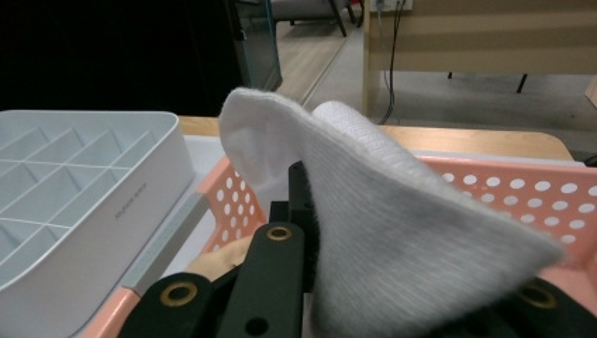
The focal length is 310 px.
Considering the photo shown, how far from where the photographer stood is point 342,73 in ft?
7.476

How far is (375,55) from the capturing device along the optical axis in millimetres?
1404

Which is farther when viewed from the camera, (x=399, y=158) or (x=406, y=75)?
(x=406, y=75)

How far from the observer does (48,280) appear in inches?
8.10

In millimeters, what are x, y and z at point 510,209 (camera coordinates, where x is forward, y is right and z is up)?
(226, 159, -29)

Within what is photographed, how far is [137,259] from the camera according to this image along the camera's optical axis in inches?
11.37

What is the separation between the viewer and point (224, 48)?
138.5 cm

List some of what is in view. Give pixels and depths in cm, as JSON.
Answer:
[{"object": "white sock", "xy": [380, 211], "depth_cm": 6.5}]

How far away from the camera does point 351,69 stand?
2.328m

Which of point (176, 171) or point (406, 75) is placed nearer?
point (176, 171)

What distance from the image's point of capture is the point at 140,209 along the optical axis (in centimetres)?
28.5

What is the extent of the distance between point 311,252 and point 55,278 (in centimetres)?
21.9

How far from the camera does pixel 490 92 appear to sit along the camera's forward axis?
5.966 ft

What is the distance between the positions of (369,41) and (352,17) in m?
2.225

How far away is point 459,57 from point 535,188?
4.235 feet

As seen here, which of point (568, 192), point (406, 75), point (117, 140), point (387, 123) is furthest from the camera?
point (406, 75)

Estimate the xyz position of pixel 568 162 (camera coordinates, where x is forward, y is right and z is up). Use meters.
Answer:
(0.328, 0.293, 0.008)

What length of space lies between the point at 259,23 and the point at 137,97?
0.765 meters
